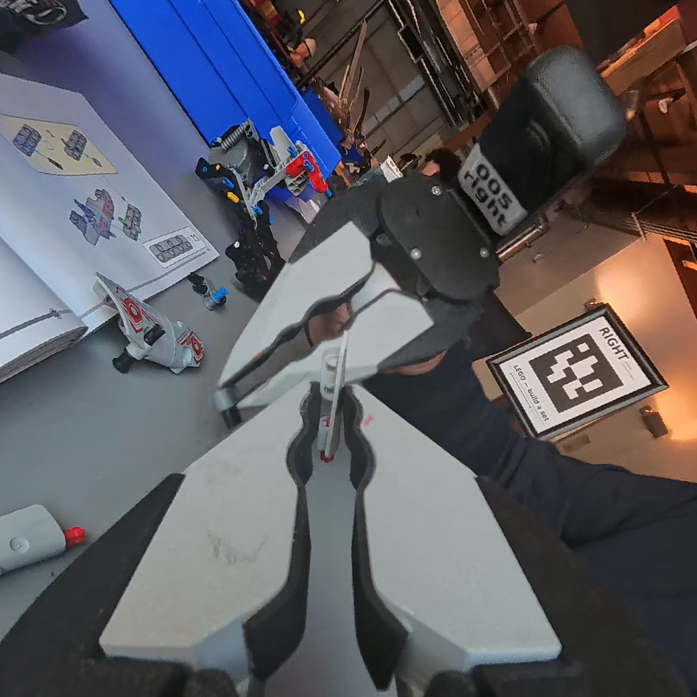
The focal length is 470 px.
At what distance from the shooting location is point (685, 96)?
469.5 cm

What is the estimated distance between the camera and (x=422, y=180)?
261mm

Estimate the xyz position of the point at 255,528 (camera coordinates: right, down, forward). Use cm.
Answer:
(-1.7, 3.2, 7.8)

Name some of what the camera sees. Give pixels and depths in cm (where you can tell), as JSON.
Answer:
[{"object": "framed sign", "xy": [575, 369], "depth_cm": 113.3}, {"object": "long blue wall", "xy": [198, 31], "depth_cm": 52.2}, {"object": "grey tabletop", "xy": [29, 453], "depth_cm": 13.4}, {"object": "thin grey panel", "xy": [330, 387]}]

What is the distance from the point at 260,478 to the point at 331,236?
160mm

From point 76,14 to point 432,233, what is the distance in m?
0.218

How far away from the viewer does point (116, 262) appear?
233 millimetres

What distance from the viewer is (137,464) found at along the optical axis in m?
0.167

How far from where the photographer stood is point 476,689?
0.177ft

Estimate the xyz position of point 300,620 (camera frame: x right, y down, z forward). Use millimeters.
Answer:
(-8, 45, 70)

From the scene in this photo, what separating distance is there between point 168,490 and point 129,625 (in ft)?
0.096

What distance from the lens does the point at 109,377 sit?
0.185 meters

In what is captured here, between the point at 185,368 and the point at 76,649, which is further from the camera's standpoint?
the point at 185,368

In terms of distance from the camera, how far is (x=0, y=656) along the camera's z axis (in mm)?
55

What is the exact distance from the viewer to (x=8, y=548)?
0.104 meters

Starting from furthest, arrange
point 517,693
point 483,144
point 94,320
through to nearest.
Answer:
point 483,144
point 94,320
point 517,693

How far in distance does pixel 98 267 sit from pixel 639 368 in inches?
45.90

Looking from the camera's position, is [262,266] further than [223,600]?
Yes
